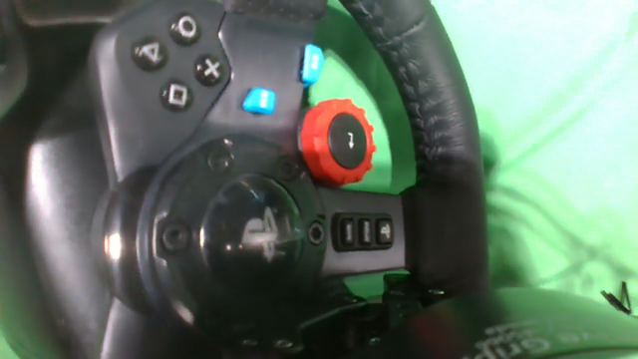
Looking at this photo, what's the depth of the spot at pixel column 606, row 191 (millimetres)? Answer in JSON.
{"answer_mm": 307}
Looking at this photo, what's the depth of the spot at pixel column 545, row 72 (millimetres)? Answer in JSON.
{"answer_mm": 294}
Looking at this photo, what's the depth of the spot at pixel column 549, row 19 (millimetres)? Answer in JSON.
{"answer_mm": 287}
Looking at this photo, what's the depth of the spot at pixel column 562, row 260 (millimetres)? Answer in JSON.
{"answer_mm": 319}
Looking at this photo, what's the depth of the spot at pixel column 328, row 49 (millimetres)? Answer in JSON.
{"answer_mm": 300}
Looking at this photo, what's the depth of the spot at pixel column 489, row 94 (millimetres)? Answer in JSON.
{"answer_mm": 299}
